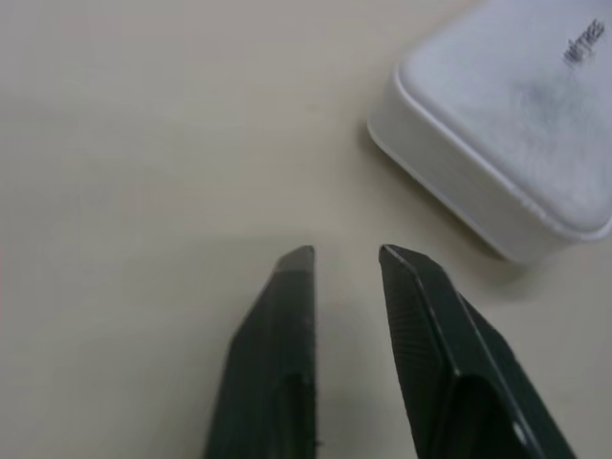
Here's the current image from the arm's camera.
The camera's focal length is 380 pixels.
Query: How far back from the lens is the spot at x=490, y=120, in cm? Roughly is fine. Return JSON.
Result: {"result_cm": 11}
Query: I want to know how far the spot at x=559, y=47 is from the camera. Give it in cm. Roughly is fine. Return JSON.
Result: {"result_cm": 13}
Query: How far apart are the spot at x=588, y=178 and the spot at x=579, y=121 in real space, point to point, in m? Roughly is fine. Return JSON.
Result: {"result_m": 0.02}
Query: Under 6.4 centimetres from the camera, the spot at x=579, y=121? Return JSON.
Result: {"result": false}
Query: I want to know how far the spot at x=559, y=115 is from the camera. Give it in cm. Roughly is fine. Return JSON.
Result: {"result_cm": 12}
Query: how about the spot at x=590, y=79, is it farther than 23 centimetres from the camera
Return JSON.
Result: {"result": false}
